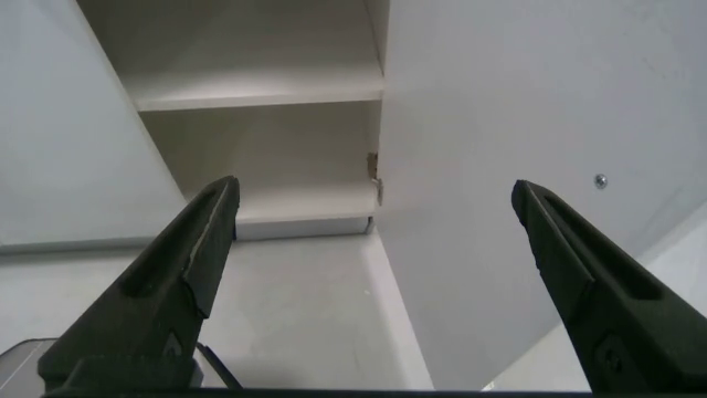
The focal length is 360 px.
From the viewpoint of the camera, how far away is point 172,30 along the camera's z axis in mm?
662

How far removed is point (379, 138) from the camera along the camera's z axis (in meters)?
0.616

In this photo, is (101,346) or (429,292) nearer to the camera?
(101,346)

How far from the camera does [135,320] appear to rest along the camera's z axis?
2.76 inches

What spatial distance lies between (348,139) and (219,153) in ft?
0.973

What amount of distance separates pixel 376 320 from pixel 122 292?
0.688 meters

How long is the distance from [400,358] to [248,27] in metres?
0.676

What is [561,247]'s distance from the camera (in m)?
0.095

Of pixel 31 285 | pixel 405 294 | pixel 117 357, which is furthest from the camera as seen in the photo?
pixel 31 285

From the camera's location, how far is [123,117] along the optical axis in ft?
1.784

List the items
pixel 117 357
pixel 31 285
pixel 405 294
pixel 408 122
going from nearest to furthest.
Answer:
pixel 117 357
pixel 408 122
pixel 405 294
pixel 31 285

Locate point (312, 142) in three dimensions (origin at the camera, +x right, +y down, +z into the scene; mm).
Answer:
(-90, -126, 847)

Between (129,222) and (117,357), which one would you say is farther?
(129,222)

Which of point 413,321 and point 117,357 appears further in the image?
point 413,321

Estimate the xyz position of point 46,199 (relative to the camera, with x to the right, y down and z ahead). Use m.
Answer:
(-0.568, 0.007, 0.675)

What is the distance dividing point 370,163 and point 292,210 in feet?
0.618

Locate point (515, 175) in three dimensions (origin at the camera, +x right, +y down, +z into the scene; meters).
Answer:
(0.124, -0.016, 0.272)

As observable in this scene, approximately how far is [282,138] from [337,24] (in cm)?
29.0

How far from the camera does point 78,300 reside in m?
0.766

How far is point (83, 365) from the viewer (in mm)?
60

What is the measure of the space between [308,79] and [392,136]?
159 millimetres

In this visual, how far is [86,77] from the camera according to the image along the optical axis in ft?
1.610

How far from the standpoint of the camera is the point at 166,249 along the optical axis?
0.290ft
